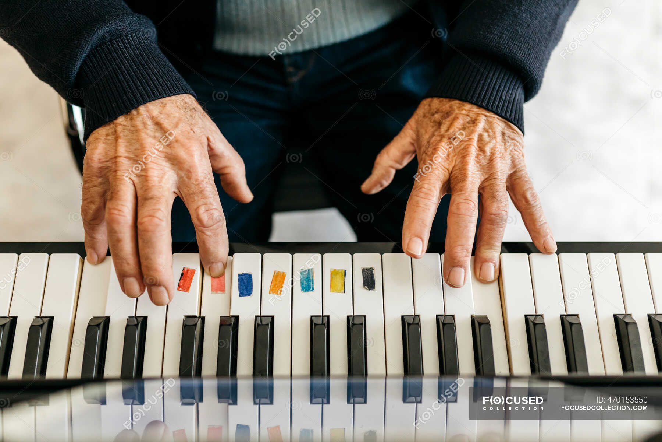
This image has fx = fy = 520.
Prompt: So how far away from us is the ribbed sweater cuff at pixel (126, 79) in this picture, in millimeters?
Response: 422

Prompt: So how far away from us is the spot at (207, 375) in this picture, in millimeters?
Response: 378

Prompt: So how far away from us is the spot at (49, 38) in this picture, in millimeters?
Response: 429

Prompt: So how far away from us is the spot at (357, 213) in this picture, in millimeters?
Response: 612

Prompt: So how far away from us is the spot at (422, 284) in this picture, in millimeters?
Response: 405

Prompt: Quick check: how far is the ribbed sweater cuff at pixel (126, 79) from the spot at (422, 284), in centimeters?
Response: 28.6

